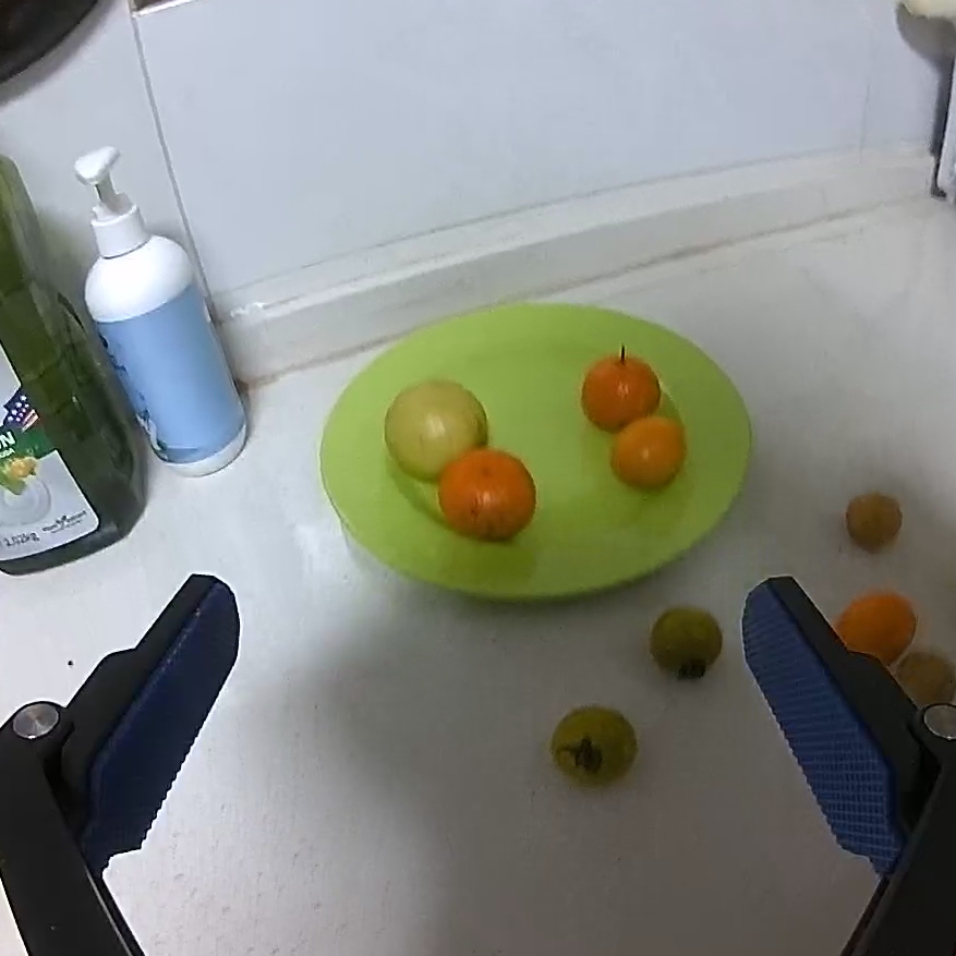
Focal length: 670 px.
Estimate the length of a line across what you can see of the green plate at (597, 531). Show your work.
True span ≈ 21.6 cm
Edge pixels: (321, 451), (749, 451)
Apparent span = 749 - 321 = 428 px
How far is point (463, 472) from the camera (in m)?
0.289
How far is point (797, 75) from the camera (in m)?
0.475
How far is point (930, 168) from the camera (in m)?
0.584
